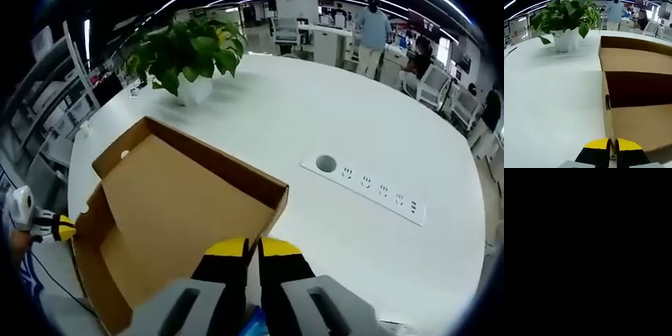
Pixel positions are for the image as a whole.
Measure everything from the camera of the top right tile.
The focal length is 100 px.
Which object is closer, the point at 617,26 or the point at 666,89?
the point at 666,89

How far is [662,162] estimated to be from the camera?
0.383ft

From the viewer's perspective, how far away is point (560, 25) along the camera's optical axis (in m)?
0.37

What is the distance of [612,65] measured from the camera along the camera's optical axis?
21.8cm

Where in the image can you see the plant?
(567, 15)

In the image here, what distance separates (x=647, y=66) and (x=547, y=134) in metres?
0.29

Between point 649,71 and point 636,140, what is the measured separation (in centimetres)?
14.6

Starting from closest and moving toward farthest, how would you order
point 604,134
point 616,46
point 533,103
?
point 604,134, point 533,103, point 616,46

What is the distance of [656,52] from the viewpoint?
0.955ft

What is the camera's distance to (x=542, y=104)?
0.870ft

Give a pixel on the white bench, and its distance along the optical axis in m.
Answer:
[527,106], 0.265 m

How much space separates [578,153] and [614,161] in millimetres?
71

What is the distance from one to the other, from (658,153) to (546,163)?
239 mm

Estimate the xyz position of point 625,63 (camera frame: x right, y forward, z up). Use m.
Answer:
(0.086, 0.224, 0.050)

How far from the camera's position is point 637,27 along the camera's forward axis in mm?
2154

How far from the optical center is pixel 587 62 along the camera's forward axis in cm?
41.6

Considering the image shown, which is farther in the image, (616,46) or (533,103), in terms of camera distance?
(616,46)

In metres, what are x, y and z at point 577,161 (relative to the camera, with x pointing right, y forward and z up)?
(-0.012, 0.060, -0.057)

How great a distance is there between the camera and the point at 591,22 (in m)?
0.45
